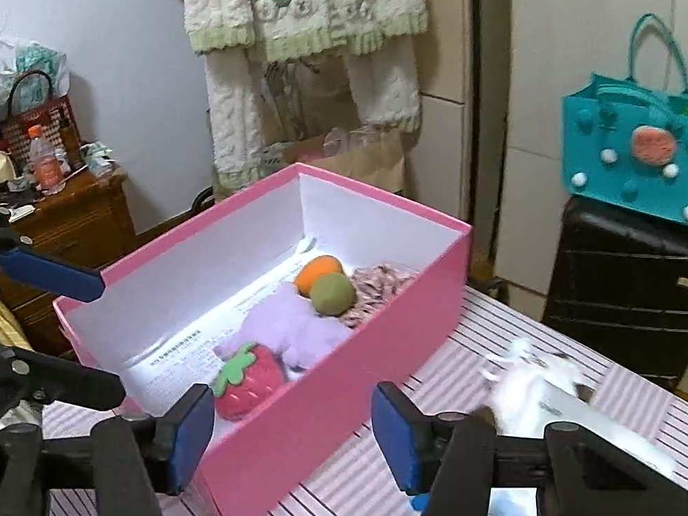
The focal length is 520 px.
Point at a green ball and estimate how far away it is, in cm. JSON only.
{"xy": [334, 294], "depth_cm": 46.2}
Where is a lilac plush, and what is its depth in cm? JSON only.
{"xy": [284, 323], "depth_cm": 44.7}
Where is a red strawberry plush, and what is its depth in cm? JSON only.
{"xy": [253, 373], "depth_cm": 40.3}
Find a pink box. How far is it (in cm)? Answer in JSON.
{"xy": [184, 291], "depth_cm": 48.7}
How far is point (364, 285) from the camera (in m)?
0.474
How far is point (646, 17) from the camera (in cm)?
71.4
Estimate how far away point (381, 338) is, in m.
0.358
